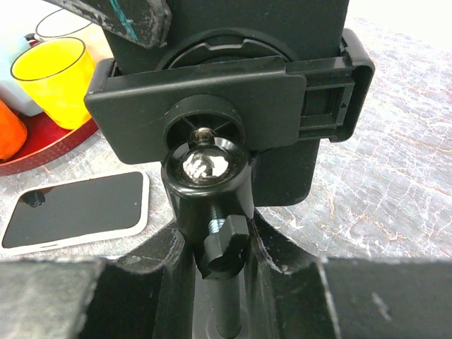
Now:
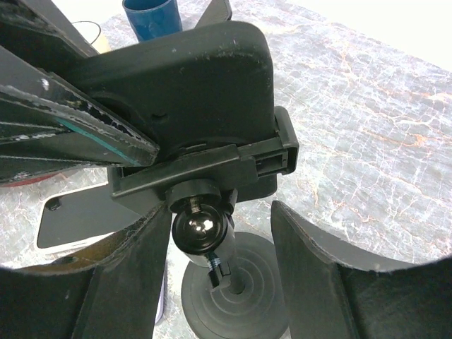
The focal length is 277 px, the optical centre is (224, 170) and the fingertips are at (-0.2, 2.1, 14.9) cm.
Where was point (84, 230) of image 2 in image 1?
[57, 229]
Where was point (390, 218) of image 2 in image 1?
[425, 237]
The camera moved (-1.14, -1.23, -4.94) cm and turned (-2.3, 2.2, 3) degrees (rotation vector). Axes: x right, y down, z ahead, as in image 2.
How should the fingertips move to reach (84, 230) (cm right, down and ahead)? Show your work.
Match in image 1: (57, 229)
Lens distortion: small
Without the rotation = (57, 229) rotated by (2.3, -2.2, -3) degrees = (47, 228)
Shift in x = 47 - 84 = -37 px
Pixels from centre = 47 - 224 = -177 px
Depth = (focal length · move right - pixels from centre · move ahead) / shift = (277 · (-1.14) - (-177) · (-4.94)) / (-37) = (-315.78 - 874.38) / (-37) = -1190.16 / (-37) = 32.2 cm
Right of the camera ≈ -16.5 cm
Down from the camera ≈ 7.1 cm
From the fingertips = (right, down, depth) - fingertips = (-16.5, 7.1, 32.2) - (-0.2, 2.1, 14.9) = (-16.3, 5.0, 17.3) cm
Between the fingers? no
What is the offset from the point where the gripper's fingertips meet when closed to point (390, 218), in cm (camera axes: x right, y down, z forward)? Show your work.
Match in image 1: (425, 237)
Lens distortion: small
Without the rotation = (425, 237) rotated by (2.3, -2.2, -3) degrees = (410, 214)
Shift in x = 410 - 390 = 20 px
Pixels from centre = 410 - 224 = 186 px
Depth = (focal length · move right - pixels from centre · move ahead) / shift = (277 · (-1.14) - 186 · (-4.94)) / 20 = (-315.78 - (-918.84)) / 20 = 603.06 / 20 = 30.2 cm
Right of the camera ≈ 18.4 cm
Down from the camera ≈ 5.3 cm
From the fingertips = (right, down, depth) - fingertips = (18.4, 5.3, 30.2) - (-0.2, 2.1, 14.9) = (18.6, 3.2, 15.3) cm
Between the fingers? no
